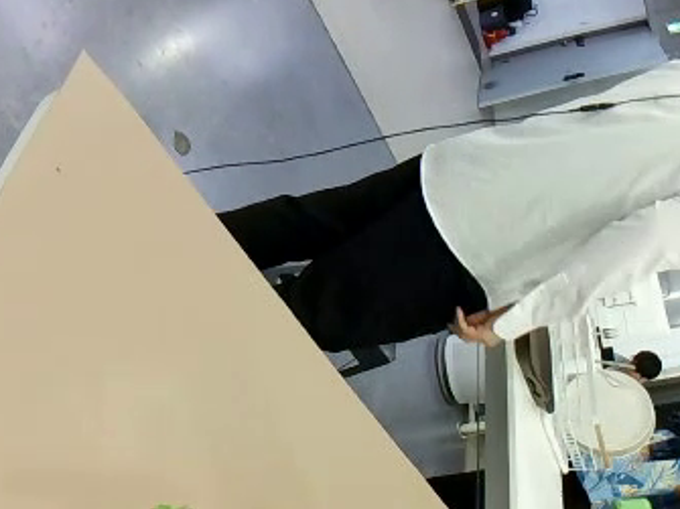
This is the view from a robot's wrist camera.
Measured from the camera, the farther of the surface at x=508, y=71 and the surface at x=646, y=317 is the surface at x=508, y=71.
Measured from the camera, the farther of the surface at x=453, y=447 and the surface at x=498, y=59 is the surface at x=498, y=59.
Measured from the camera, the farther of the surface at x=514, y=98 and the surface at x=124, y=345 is the surface at x=514, y=98.
